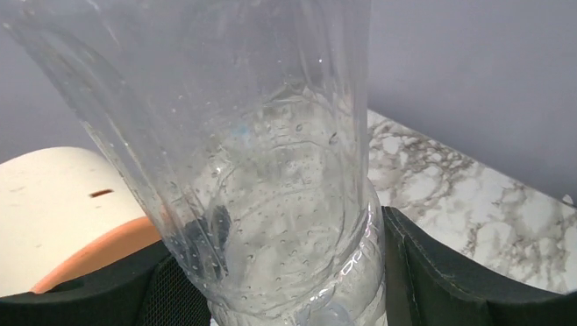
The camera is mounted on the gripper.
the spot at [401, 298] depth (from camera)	11 centimetres.
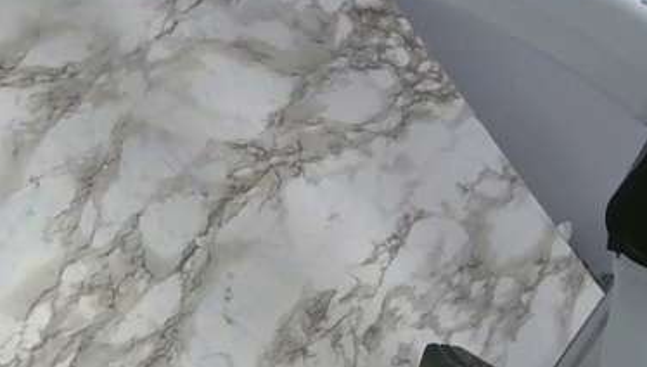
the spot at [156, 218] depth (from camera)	57 centimetres.
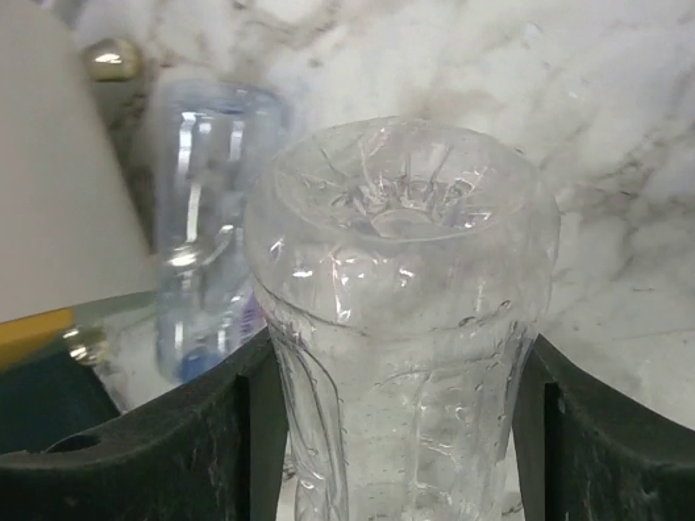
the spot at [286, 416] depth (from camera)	13 centimetres.
